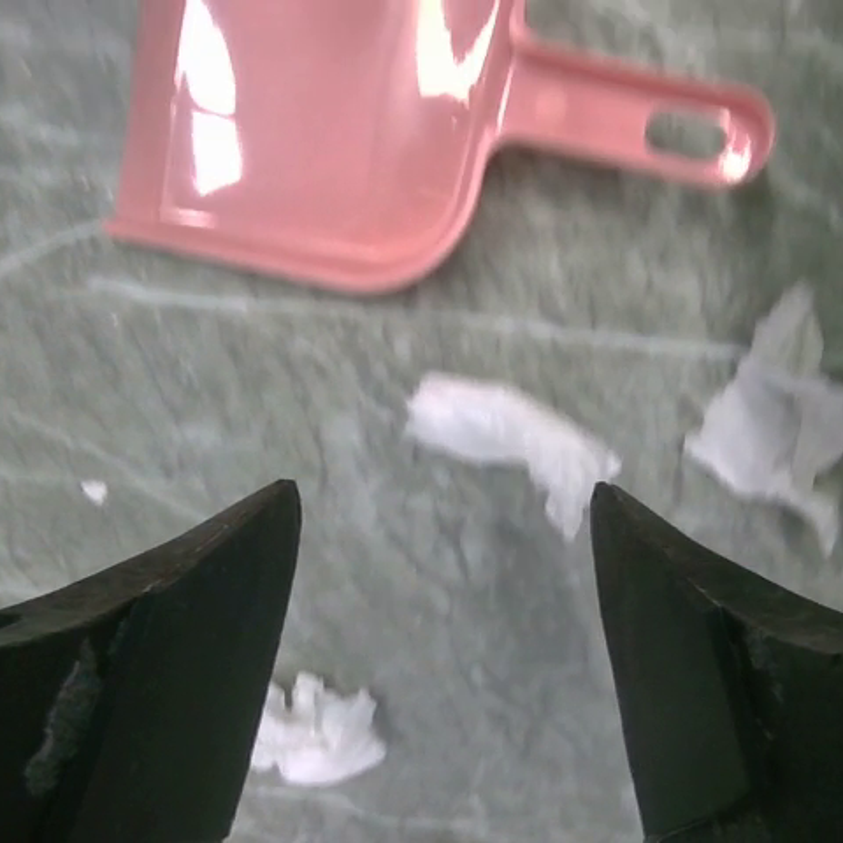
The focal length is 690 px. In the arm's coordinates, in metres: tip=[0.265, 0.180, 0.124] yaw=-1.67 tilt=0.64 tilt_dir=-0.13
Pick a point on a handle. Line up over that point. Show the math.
Handle: pixel (580, 106)
Spot straight below the gripper: (448, 400)
Offset right in the image ≈ 0.041 m
Offset up in the image ≈ 0.096 m
Image right, in the arm's axes = (cos(yaw), sin(yaw)) = (cos(-1.67), sin(-1.67)) = (-0.099, -0.995)
Image up, in the arm's axes = (-sin(yaw), cos(yaw)) = (0.995, -0.099)
Move = offset right × image right + offset up × image up = 0.041 × (-0.099, -0.995) + 0.096 × (0.995, -0.099) = (0.091, -0.050) m
Target = tip + move = (0.265, 0.180) + (0.091, -0.050) = (0.356, 0.130) m
Distance to move = √(0.091² + (-0.050)²) = 0.104 m
Lined up before the move (within 0.02 m)? 0.104 ≥ 0.02, so no
